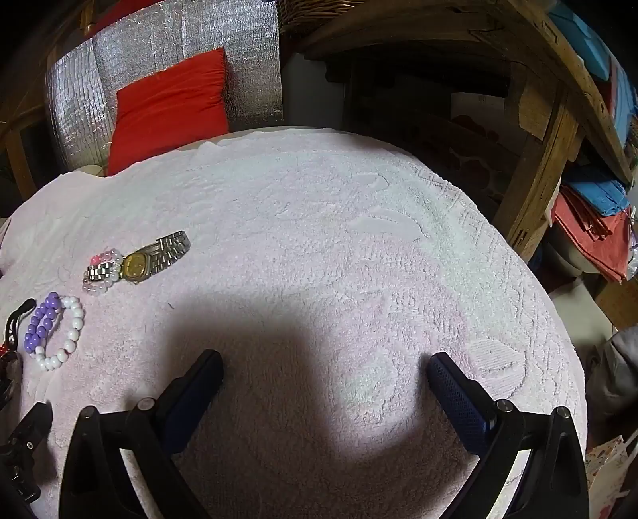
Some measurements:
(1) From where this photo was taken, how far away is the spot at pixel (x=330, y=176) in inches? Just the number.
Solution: 9.1
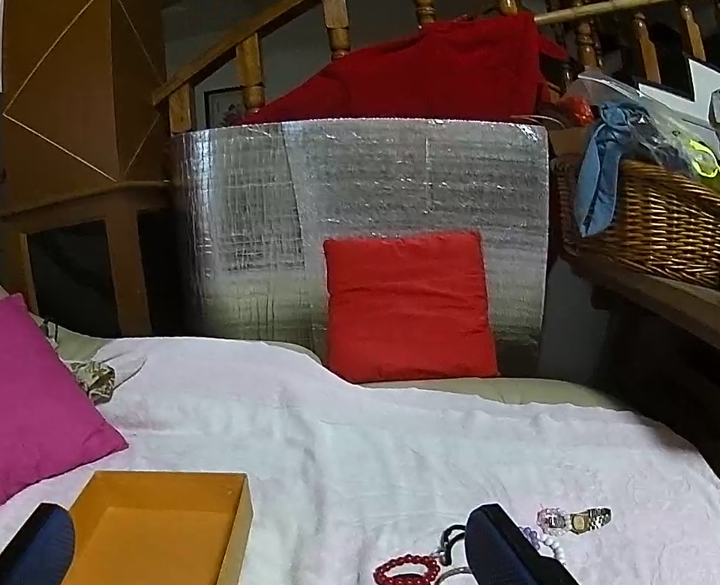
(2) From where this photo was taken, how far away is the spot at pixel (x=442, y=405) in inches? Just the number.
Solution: 31.8
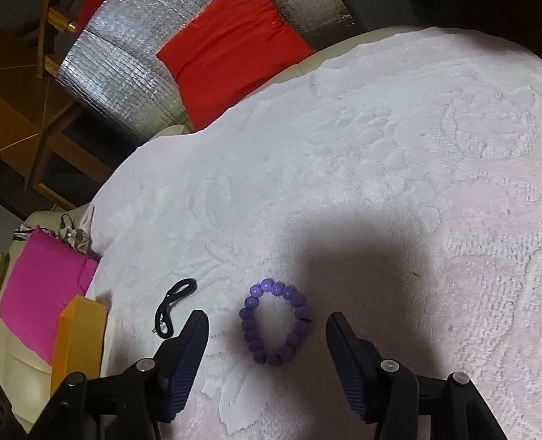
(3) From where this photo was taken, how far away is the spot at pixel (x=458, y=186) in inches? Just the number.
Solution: 5.2
